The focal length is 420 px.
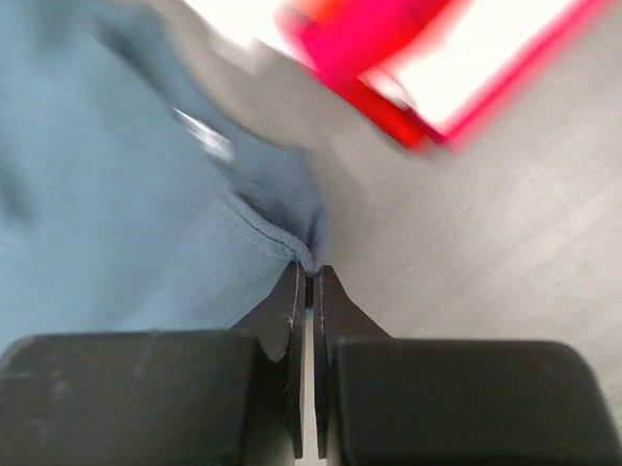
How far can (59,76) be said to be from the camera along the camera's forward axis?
24.2 cm

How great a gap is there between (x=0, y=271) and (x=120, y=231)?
0.089 m

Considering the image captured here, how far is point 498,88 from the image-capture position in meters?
0.158

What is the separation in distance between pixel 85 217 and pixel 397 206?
18.2 centimetres

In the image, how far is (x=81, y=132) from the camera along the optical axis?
24.2cm

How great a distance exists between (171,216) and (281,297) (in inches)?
5.55

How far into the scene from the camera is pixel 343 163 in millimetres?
227

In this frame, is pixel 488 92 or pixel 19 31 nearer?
pixel 488 92

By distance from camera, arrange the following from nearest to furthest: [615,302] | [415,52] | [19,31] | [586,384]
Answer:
1. [586,384]
2. [415,52]
3. [615,302]
4. [19,31]

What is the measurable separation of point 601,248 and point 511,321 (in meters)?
0.055

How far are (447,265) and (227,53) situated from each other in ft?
0.570

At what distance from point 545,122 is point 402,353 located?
20.5 cm

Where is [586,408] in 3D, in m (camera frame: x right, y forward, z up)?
(0.021, 0.031, -0.013)

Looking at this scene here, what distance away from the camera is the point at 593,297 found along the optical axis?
19.7 cm

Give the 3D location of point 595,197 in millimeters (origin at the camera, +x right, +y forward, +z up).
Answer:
(136, 194, 17)

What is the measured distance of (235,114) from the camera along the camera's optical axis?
242 millimetres

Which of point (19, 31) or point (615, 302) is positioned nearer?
point (615, 302)

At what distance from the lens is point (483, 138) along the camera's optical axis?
0.206 meters

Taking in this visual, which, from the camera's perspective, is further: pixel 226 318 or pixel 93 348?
pixel 226 318

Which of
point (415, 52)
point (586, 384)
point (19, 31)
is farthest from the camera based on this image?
point (19, 31)

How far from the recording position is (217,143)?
0.755 feet

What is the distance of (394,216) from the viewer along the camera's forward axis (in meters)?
0.221

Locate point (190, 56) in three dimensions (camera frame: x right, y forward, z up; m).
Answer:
(-0.072, 0.247, 0.106)
